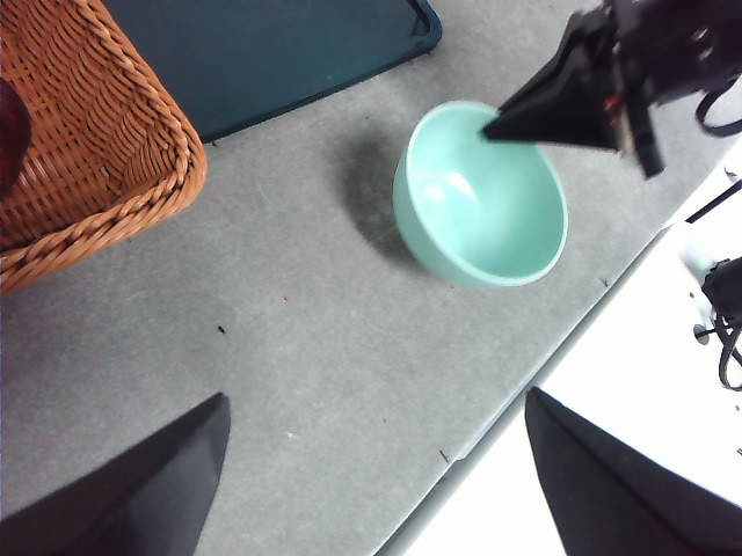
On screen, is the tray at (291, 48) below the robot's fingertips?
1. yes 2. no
2.
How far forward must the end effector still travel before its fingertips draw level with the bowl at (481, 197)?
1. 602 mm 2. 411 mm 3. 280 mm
3.
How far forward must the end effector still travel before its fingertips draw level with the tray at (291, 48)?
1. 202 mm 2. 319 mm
2.
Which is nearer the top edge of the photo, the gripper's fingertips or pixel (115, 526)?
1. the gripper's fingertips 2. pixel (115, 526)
1.
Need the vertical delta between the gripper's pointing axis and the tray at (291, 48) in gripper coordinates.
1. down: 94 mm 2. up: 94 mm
2.
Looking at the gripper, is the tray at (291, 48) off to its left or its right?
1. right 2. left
2.
